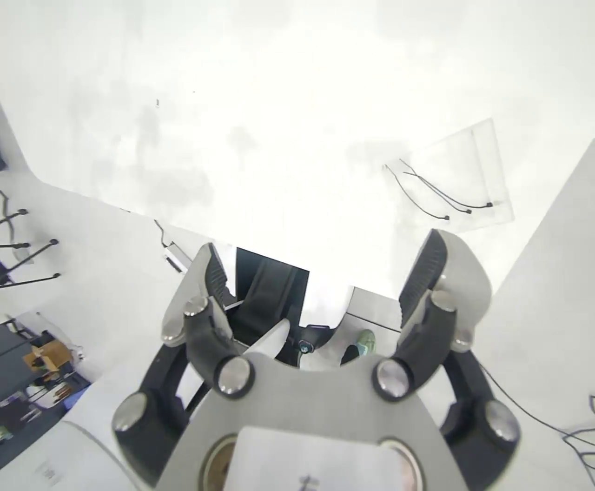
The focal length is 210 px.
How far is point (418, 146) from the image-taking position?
0.734 ft

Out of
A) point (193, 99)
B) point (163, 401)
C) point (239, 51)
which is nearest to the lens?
point (163, 401)

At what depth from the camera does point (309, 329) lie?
0.811m

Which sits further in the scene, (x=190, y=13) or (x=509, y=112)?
(x=190, y=13)

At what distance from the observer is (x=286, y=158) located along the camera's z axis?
0.280m

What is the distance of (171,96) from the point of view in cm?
30.7

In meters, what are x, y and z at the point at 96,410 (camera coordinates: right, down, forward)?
(-0.355, 0.295, 0.334)

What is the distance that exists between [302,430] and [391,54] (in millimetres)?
282

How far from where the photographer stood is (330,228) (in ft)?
0.963

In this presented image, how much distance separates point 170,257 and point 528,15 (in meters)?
1.760

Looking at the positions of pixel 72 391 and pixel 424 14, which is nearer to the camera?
pixel 424 14

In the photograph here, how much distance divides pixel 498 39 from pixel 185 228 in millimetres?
488

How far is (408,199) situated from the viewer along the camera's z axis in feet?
0.804

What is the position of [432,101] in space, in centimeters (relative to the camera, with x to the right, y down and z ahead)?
(11.7, -12.8, 20.7)

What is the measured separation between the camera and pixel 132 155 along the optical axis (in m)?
0.375

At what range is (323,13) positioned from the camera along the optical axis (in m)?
0.213

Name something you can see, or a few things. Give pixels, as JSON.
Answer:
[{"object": "clear flat sheet", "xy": [484, 153]}]

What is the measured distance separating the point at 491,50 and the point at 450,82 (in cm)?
3.5
